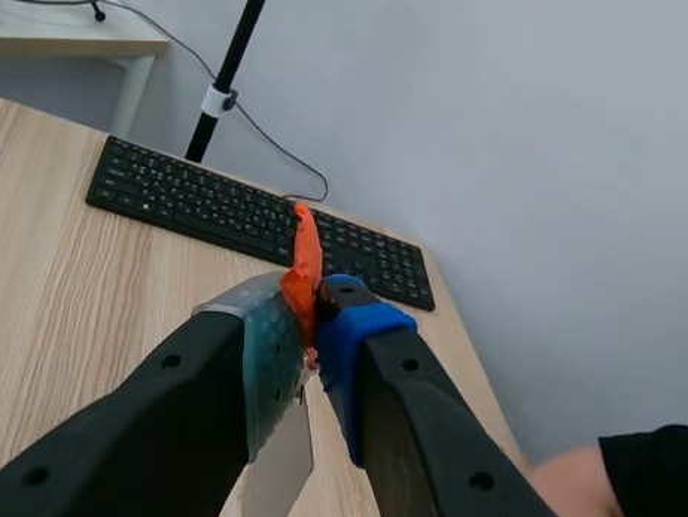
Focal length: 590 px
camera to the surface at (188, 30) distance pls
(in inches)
Somewhere near 36.4 in.
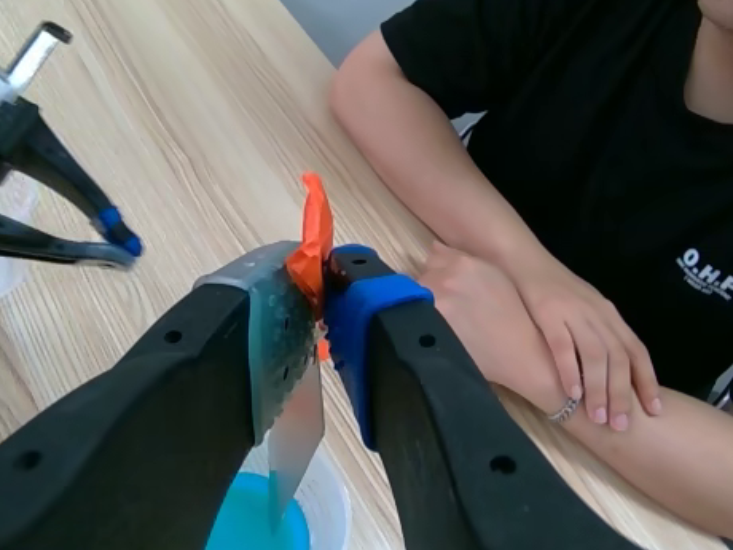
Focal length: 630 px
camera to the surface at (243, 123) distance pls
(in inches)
Somewhere near 23.4 in.
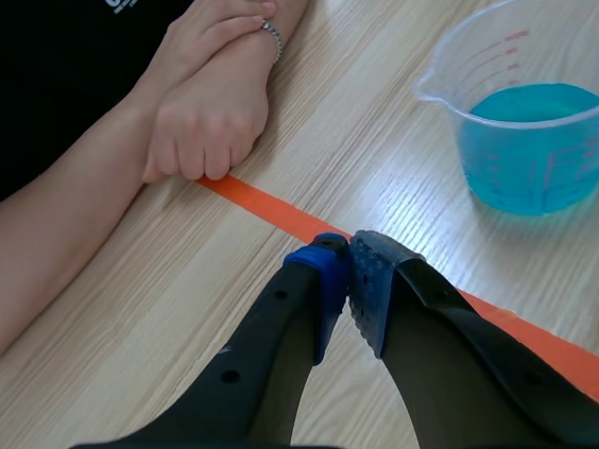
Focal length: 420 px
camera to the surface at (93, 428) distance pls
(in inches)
Somewhere near 11.1 in.
